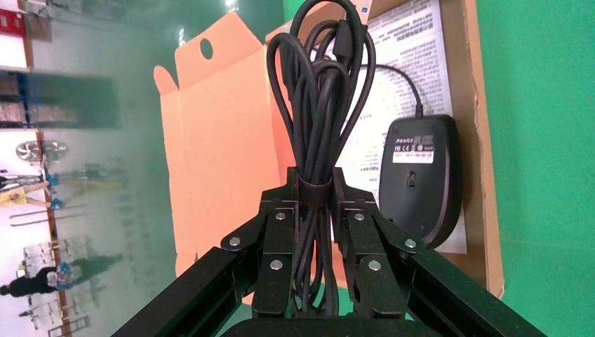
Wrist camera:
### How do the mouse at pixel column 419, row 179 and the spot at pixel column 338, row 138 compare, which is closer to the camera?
spot at pixel column 338, row 138

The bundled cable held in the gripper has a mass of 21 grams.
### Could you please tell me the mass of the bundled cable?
21 grams

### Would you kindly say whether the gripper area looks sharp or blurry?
Fairly sharp

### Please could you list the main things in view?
Gripper, bundled cable, cardboard box, printed paper, black device, person in the background

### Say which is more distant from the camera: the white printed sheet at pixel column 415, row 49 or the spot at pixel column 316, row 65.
white printed sheet at pixel column 415, row 49

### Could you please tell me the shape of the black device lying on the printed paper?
Rectangular with rounded corners

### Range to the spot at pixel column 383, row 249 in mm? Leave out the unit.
103

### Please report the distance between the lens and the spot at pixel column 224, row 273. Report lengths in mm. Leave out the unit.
98

